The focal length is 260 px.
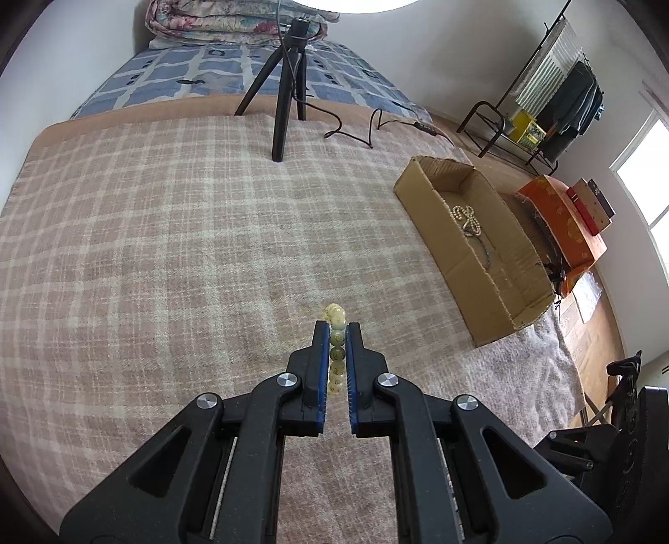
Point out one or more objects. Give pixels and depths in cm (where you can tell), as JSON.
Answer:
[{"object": "pearl necklace", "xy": [466, 218]}, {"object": "blanket", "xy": [167, 234], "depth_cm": 21.4}, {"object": "pale bead bracelet", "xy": [336, 320]}]

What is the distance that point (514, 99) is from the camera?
1269 millimetres

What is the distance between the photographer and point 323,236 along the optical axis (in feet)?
0.905

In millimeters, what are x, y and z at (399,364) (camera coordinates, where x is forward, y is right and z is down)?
(225, 60, 95)

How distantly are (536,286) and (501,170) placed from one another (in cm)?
185.2

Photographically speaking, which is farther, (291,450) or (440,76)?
(440,76)

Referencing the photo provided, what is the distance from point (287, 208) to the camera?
10.98 inches

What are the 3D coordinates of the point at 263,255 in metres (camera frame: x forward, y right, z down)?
(0.239, -0.069, -0.009)

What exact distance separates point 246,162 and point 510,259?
421mm

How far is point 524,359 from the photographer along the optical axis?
0.277 meters

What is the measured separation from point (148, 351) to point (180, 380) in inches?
1.42

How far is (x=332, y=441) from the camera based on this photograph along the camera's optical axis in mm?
172

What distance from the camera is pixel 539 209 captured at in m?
1.280

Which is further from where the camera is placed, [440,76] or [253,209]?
[440,76]

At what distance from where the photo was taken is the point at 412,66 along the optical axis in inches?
53.05

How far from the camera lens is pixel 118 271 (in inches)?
6.94

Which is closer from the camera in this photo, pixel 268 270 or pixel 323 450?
pixel 323 450
